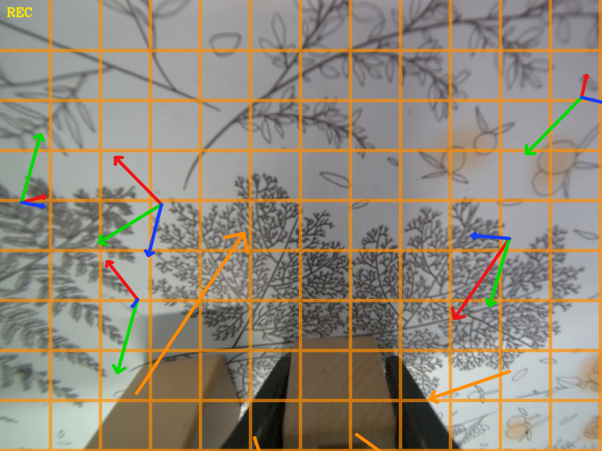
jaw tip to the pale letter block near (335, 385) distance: 1.9 centimeters.
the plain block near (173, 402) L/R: Left.
